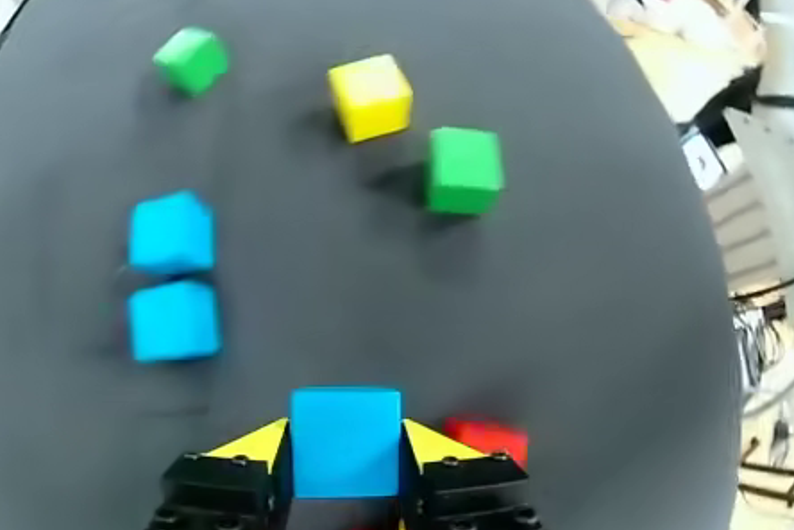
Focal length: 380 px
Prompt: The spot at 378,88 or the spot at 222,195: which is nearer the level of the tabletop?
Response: the spot at 222,195

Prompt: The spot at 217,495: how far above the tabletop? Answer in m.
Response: approx. 0.102 m

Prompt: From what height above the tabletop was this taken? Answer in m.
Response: approx. 0.174 m

